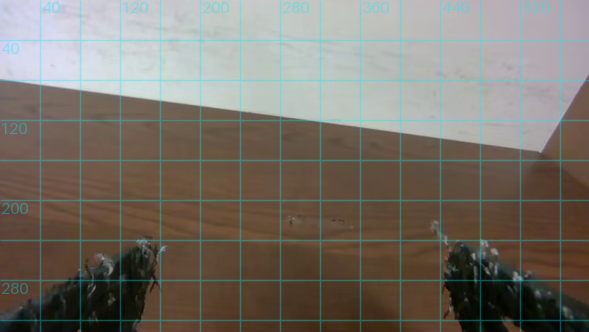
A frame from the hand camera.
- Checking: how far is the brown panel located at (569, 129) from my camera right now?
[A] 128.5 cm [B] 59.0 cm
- B
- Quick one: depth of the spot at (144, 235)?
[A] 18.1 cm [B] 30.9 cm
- B
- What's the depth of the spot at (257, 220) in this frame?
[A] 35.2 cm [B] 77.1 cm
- A
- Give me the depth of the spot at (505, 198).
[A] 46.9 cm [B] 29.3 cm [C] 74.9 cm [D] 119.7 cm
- A
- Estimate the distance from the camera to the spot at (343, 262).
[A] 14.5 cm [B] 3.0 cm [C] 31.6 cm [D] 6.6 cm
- C
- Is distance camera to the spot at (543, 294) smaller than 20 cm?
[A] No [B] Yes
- B
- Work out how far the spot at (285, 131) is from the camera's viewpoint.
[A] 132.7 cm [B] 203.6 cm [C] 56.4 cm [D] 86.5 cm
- C
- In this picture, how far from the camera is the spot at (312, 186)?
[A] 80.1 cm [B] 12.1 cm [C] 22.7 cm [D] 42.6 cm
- D
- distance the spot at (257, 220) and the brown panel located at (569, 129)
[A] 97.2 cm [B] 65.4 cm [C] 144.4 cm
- B
